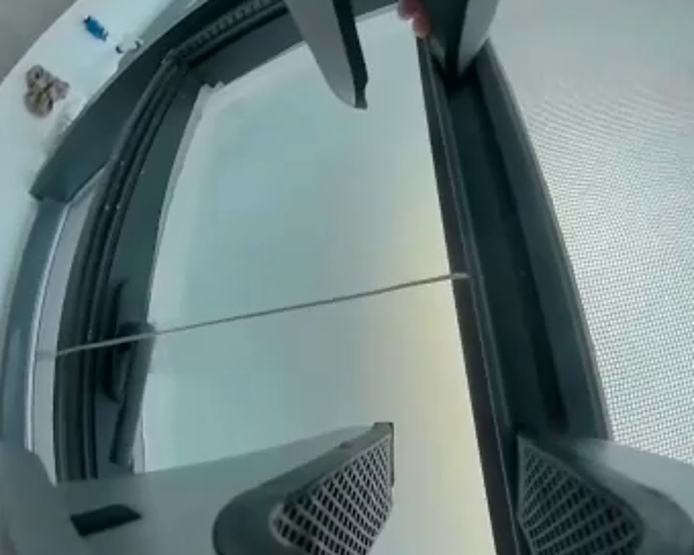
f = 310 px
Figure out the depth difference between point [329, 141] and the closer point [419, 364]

about 10.3 cm

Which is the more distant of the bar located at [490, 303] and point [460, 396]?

point [460, 396]

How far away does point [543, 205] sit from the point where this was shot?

about 10.1 cm

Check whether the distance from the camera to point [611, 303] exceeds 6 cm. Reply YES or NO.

YES

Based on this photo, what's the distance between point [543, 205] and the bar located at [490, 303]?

about 4.5 cm

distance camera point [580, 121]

about 17.1 cm

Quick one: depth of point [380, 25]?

about 32.6 cm

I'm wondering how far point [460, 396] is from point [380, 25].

about 41.9 cm

